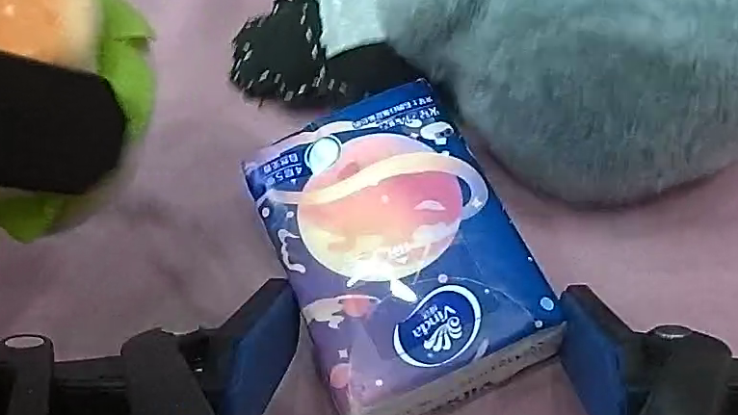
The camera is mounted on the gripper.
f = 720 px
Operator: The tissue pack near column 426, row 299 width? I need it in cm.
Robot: Approximately 4.4 cm.
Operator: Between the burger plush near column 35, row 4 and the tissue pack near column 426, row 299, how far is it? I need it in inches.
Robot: Approximately 3.4 in.
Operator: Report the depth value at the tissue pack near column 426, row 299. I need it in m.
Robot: Approximately 0.131 m.
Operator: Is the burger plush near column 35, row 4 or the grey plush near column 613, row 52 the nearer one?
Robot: The burger plush.
